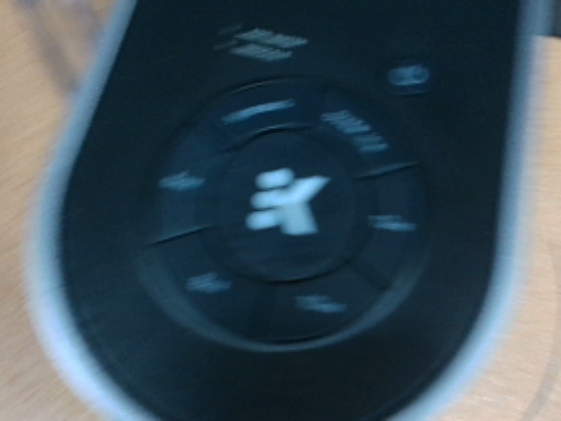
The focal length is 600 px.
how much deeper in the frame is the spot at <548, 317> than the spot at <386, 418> 0.323 meters
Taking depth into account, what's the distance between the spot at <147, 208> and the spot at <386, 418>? 0.072 meters
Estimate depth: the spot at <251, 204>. 0.146 meters
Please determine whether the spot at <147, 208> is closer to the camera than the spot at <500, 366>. yep
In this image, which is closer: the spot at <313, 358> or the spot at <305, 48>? the spot at <313, 358>
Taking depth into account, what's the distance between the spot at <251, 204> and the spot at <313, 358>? 0.039 meters
